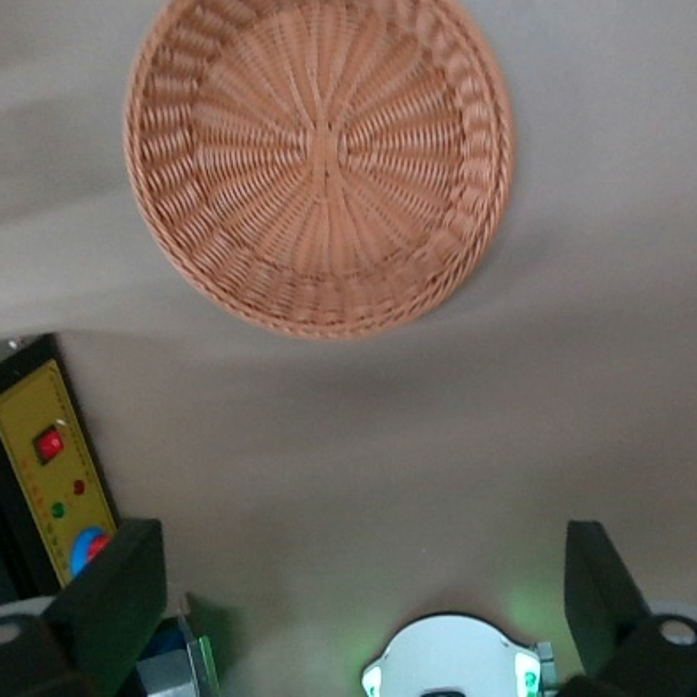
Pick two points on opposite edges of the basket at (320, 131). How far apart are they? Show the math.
True size ≈ 29.0 cm
Edges: (126, 138), (512, 138)
Size in the image = 512 − 126 = 386 px
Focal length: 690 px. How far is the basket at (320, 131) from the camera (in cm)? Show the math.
Distance from the camera = focal length × true size / size in the image = 690 × 29.0 / 386 = 51.8 cm
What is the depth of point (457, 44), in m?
0.493
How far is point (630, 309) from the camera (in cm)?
59.6
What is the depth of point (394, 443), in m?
0.648
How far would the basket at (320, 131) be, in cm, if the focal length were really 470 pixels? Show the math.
Distance from the camera = focal length × true size / size in the image = 470 × 29.0 / 386 = 35.3 cm
